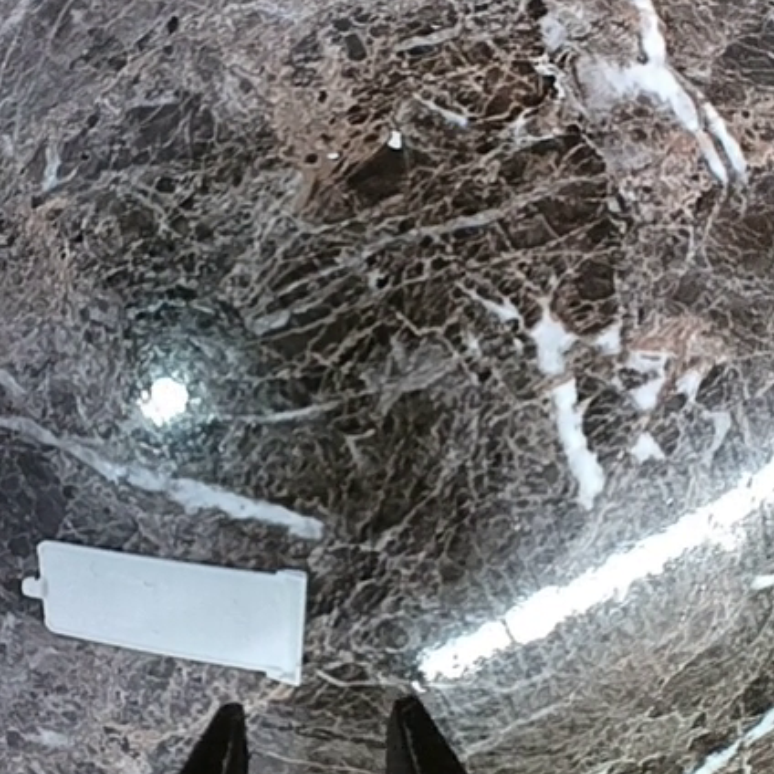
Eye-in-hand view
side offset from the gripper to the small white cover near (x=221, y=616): 2.1 centimetres to the left.
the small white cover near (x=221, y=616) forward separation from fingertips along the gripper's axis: 3.4 centimetres.
